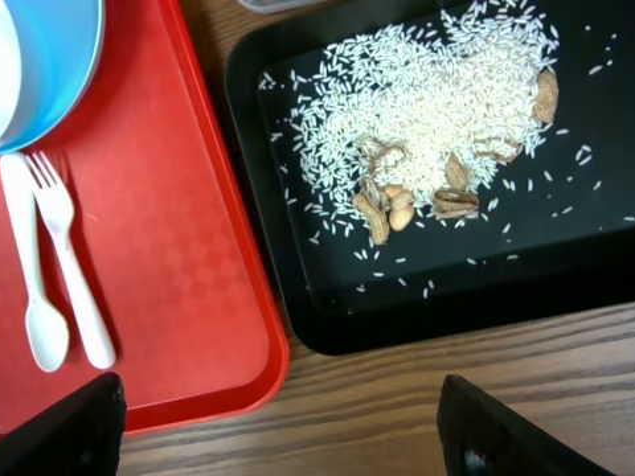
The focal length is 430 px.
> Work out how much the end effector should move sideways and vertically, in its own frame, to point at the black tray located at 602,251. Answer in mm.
right 192 / down 42
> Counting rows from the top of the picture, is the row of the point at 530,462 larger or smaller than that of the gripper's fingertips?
larger
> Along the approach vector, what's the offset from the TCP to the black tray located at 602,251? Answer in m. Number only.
0.157
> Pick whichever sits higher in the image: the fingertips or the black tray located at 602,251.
the black tray located at 602,251
